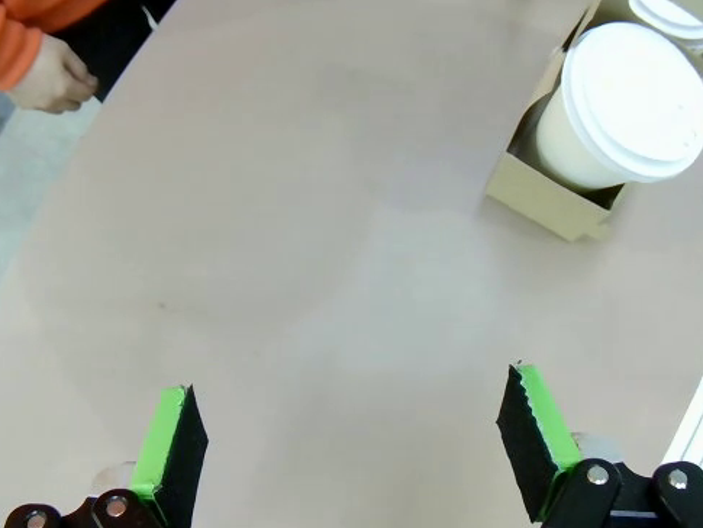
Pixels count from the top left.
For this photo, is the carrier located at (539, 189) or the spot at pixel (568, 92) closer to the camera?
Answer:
spot at pixel (568, 92)
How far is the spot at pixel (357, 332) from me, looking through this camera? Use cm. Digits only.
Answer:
40.8
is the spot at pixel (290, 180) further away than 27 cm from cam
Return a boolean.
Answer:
True
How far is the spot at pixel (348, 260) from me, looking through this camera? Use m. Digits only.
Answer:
0.418
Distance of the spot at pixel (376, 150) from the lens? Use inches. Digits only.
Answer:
17.0
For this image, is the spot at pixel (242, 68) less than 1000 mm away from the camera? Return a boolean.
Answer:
True
